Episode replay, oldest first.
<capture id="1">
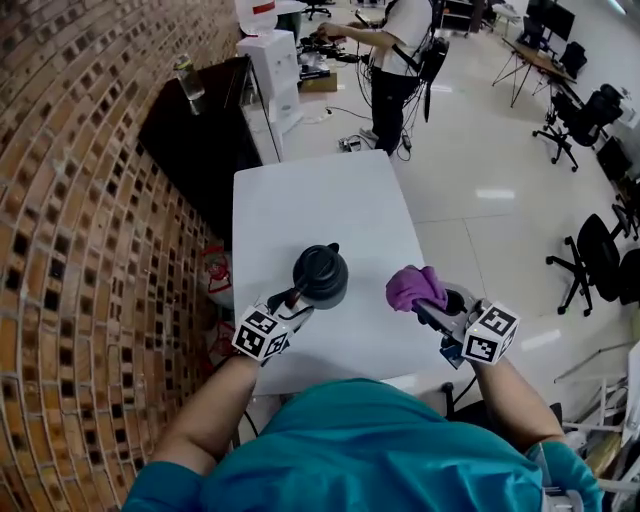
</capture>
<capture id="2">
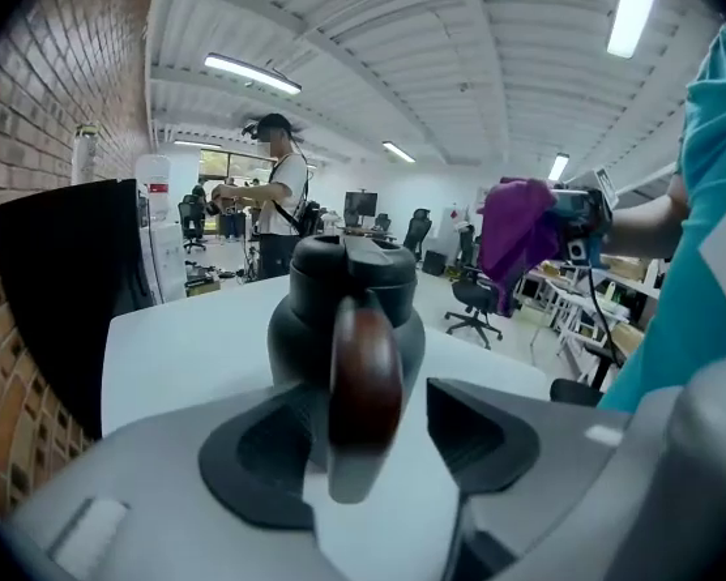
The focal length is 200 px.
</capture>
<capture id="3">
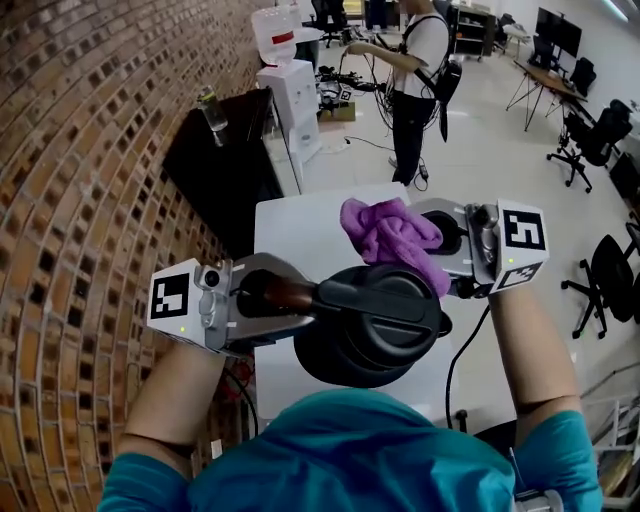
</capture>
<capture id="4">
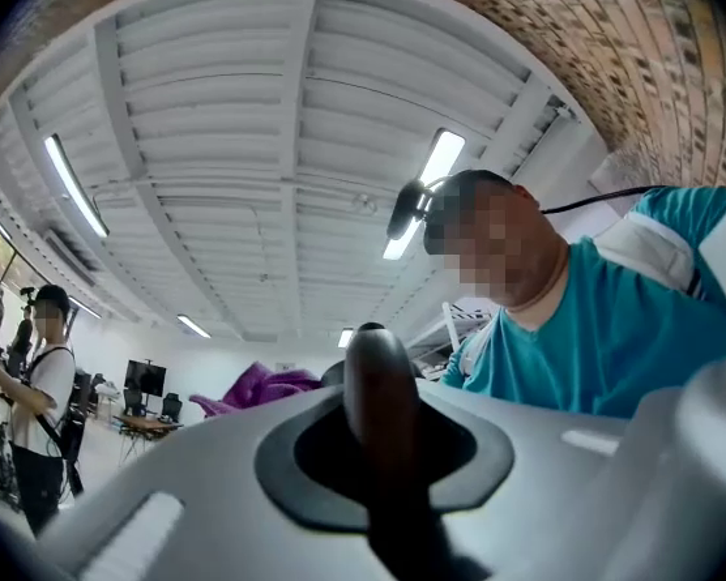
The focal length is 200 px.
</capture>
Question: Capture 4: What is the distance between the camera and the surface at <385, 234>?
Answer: 2.20m

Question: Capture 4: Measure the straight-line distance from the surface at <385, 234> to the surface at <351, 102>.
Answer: 1.38m

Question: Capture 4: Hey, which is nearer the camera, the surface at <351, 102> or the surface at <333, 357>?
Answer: The surface at <351, 102>

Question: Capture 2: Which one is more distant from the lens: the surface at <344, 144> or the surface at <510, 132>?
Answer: The surface at <344, 144>

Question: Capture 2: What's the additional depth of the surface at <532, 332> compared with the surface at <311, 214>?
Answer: 1.03m

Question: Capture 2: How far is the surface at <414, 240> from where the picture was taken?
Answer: 2.86m

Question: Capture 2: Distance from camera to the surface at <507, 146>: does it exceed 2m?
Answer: Yep

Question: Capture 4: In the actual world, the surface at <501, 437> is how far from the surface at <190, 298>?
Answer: 4.24m

